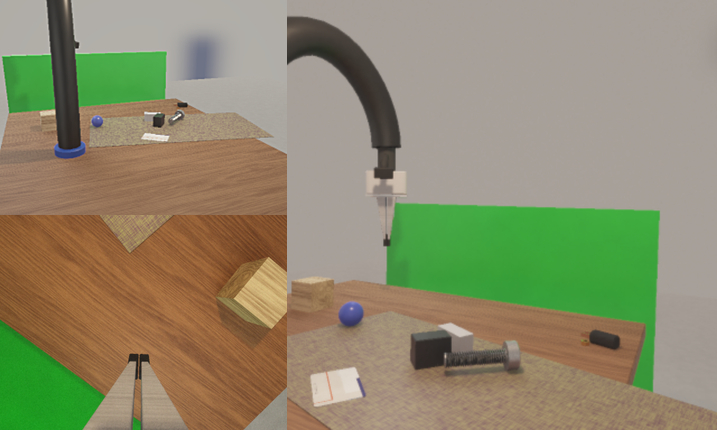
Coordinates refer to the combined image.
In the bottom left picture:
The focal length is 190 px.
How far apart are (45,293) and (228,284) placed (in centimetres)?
25.7

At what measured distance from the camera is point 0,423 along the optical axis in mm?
309

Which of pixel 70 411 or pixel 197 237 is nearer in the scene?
pixel 197 237

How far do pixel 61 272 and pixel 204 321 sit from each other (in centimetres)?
21.7

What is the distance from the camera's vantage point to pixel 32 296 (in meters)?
0.275

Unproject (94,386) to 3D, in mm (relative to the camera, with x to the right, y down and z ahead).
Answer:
(-77, 100, 297)

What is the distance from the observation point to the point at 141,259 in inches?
10.39

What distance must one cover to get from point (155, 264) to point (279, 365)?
240 millimetres

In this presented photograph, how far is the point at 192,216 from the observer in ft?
0.832

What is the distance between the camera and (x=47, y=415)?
38.0 cm

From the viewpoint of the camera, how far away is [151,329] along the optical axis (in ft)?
0.920

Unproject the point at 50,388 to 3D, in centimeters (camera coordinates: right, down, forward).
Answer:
(-21.7, 15.4, 44.1)

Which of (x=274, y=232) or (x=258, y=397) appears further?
(x=258, y=397)

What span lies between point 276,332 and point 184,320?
13.5 cm

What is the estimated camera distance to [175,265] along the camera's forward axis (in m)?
0.265

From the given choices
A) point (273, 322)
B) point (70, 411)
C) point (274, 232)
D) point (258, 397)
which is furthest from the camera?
point (70, 411)

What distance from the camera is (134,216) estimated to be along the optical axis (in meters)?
0.253
